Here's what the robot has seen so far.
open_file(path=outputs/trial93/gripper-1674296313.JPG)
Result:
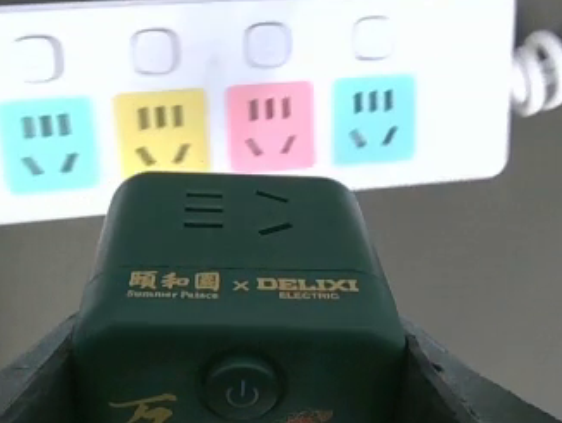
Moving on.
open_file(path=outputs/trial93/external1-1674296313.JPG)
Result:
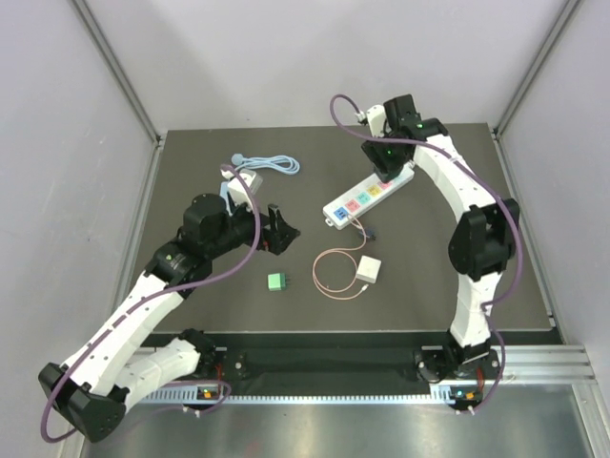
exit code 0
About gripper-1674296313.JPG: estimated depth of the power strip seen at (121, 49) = 24.3 cm
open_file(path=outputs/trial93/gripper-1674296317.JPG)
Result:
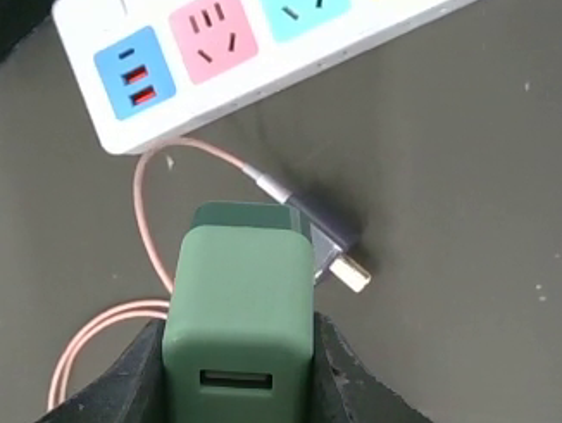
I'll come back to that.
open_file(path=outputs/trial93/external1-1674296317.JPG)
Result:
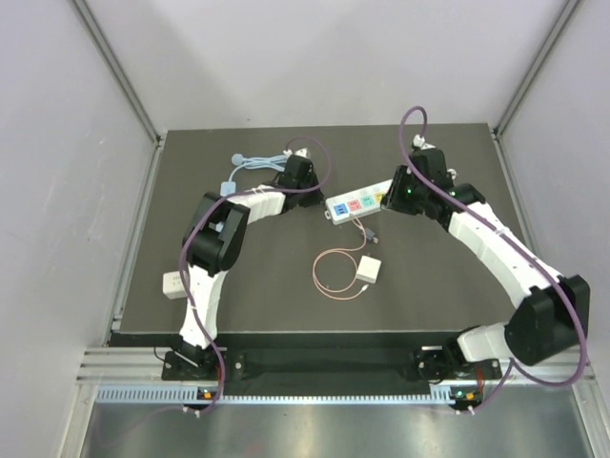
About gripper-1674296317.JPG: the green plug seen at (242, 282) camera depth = 12.5 cm
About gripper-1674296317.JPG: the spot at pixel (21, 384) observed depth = 38.6 cm
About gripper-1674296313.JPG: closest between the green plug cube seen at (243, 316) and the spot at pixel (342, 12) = The green plug cube seen at (243, 316)
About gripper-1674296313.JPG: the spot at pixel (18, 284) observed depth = 28.5 cm
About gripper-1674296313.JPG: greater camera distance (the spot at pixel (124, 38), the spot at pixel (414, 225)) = The spot at pixel (414, 225)
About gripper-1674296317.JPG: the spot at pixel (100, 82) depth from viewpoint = 31.3 cm
